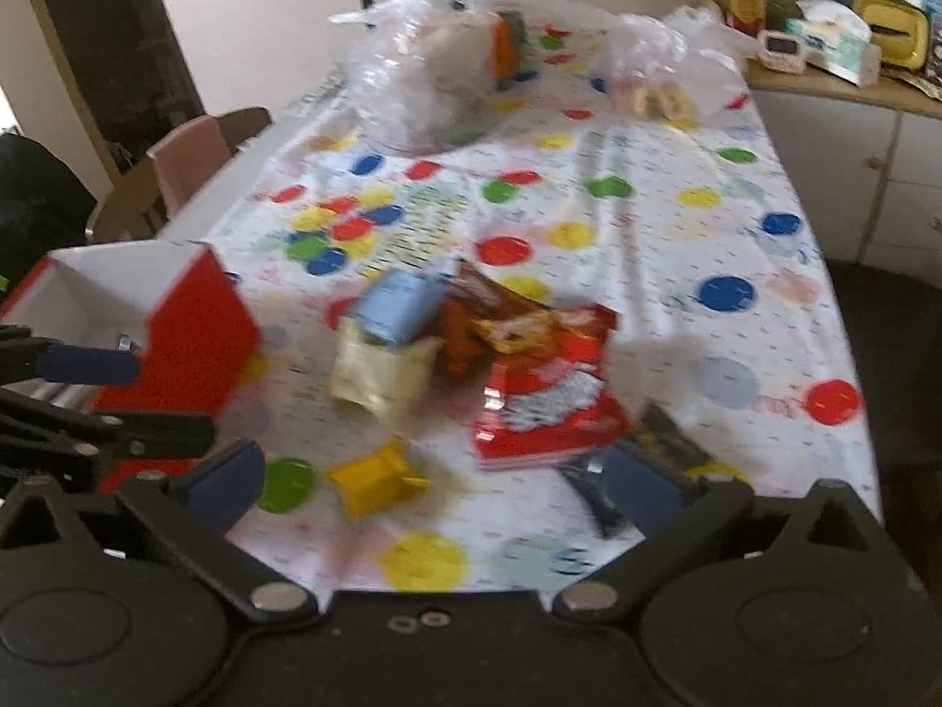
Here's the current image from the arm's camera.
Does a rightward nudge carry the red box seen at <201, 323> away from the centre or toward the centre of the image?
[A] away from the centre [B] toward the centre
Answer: [B]
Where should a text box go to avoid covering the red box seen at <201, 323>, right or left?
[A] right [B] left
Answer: [A]
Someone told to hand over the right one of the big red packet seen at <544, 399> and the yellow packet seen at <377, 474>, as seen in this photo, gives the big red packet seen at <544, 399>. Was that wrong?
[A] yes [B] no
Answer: [B]
